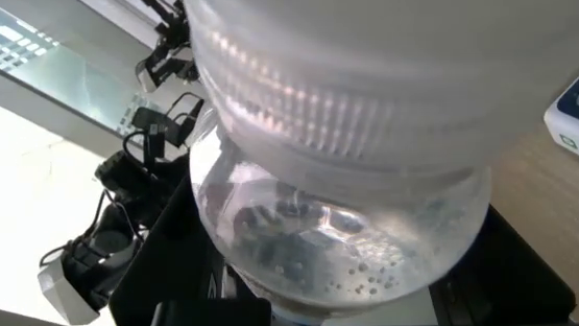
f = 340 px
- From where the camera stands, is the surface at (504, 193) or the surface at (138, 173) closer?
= surface at (504, 193)
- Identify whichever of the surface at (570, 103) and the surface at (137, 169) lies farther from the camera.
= surface at (137, 169)
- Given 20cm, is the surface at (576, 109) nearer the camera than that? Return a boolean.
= false
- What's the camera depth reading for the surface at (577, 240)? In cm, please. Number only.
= 32.7
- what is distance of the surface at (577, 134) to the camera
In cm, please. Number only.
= 32.3
